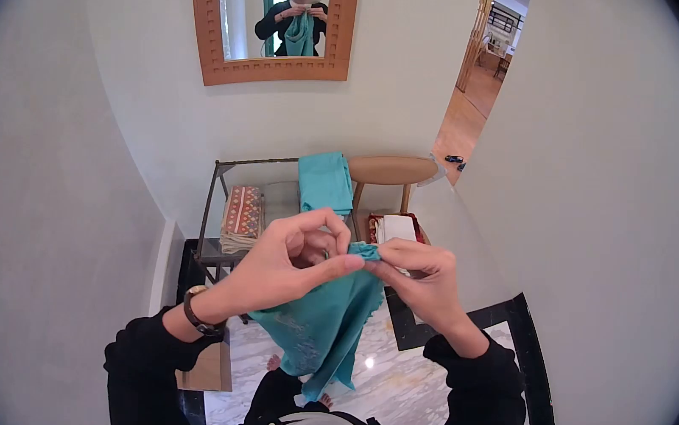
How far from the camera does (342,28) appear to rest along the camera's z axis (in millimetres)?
735

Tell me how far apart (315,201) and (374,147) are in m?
0.39

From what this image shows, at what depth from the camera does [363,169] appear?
114.6 centimetres

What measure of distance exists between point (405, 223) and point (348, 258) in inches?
42.88

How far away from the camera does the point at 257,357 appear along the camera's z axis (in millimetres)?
1303

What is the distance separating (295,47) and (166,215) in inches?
54.25

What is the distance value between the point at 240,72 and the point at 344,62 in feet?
1.25

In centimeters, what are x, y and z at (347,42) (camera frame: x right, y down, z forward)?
(3.5, -60.1, 78.6)

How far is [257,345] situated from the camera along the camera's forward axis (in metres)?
1.37

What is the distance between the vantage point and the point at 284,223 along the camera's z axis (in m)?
0.21

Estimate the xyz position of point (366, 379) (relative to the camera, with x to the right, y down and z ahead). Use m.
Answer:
(0.166, 0.973, 1.305)

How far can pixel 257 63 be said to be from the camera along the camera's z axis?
806mm

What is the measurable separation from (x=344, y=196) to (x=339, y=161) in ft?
0.65

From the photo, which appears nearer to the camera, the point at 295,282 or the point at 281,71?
the point at 295,282

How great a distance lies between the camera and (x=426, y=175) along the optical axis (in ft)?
4.04

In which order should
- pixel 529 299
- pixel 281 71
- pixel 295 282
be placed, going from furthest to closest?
pixel 529 299, pixel 281 71, pixel 295 282

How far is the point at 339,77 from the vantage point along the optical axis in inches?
34.93

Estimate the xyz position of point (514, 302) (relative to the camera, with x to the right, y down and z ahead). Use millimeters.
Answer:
(1455, 725, 1704)

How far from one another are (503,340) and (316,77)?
2.02 metres

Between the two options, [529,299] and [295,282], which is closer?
[295,282]

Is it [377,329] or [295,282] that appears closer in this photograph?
[295,282]

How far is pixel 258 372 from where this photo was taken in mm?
1229

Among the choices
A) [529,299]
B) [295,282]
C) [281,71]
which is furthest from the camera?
[529,299]
